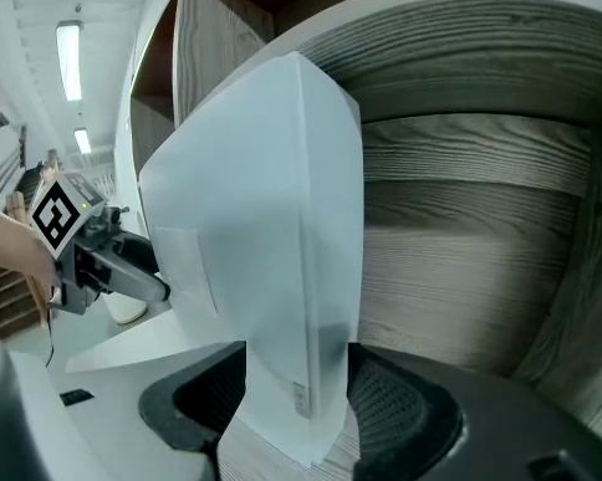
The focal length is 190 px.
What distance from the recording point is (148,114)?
0.304m

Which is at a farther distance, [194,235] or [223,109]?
[194,235]

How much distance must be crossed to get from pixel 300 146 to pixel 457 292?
0.197 metres

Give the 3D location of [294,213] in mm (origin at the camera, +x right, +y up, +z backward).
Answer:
(-2, 10, -65)

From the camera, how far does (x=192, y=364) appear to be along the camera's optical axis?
2.31 inches

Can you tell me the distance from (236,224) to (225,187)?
0.75 inches

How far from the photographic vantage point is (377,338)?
0.726ft

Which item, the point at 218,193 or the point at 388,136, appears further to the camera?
the point at 388,136

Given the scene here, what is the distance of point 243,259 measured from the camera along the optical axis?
0.086 metres

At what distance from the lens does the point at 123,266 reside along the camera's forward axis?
146mm

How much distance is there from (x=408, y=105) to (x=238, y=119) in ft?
0.439

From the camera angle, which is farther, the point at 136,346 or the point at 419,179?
the point at 136,346

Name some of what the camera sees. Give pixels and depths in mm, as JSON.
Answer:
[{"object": "slab", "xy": [258, 223], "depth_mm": 75}]

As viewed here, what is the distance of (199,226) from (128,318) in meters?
1.639

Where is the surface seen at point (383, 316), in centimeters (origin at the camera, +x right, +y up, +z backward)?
(10.2, -9.2, -20.9)

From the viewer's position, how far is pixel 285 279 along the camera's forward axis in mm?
73

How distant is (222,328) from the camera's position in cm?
10.9

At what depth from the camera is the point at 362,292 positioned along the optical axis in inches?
8.69
